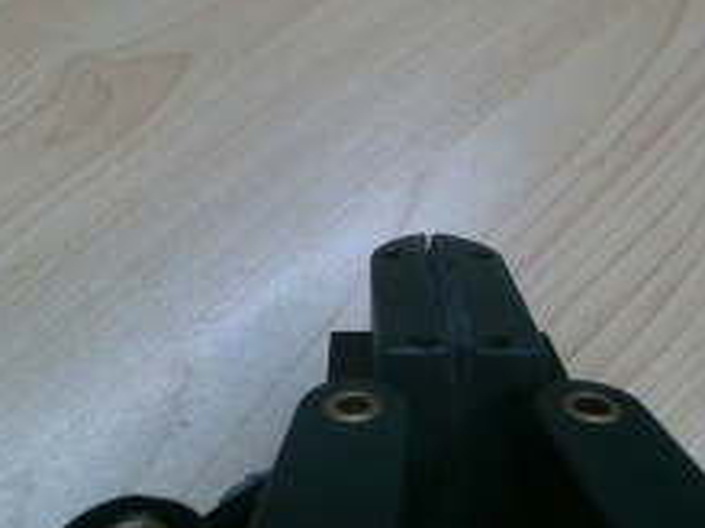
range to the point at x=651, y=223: 0.156 m
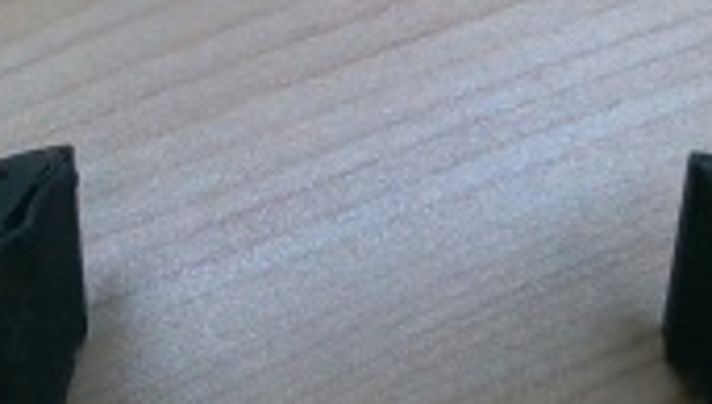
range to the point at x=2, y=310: 0.071 m
